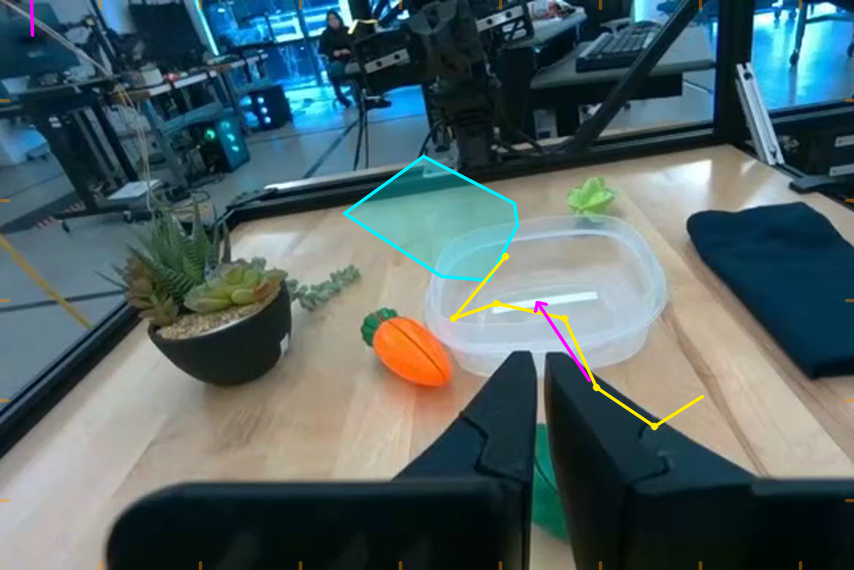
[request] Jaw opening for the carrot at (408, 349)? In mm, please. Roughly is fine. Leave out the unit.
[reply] 38
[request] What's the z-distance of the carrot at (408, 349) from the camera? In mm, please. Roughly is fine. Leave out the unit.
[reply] 354
